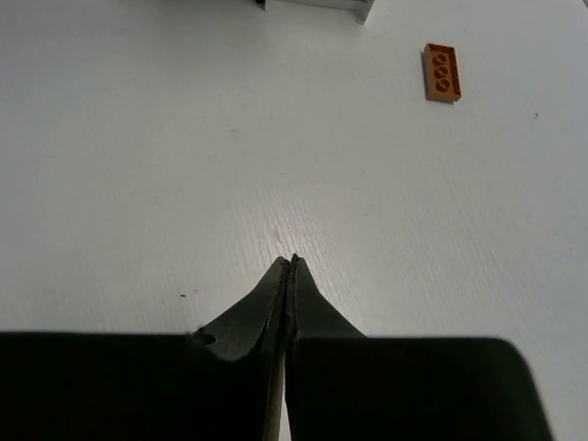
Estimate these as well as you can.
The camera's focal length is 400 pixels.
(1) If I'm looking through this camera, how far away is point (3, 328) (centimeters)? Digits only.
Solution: 28.1
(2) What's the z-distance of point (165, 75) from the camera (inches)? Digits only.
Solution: 14.5
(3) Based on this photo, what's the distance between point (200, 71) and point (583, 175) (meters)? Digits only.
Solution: 0.411
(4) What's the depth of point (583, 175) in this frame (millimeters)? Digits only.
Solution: 415
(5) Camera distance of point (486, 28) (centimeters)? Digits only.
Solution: 46.1
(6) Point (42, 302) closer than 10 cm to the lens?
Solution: No.
